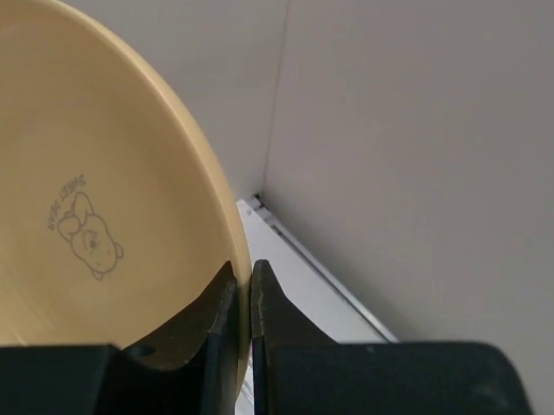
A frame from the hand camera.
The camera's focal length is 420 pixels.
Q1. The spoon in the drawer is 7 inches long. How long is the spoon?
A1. 7 inches

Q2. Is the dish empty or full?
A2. The part of it in view is empty.

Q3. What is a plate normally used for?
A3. It is normally used for serving or holding food.

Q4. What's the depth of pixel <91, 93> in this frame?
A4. 15.9 centimeters

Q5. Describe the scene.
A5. A tan-yellow plate or bowl with a small bear drawing and lettering fills the left side, its rim between the dark gripper's fingers. Behind it are plain greyish surfaces and a white panel with a grey edge.

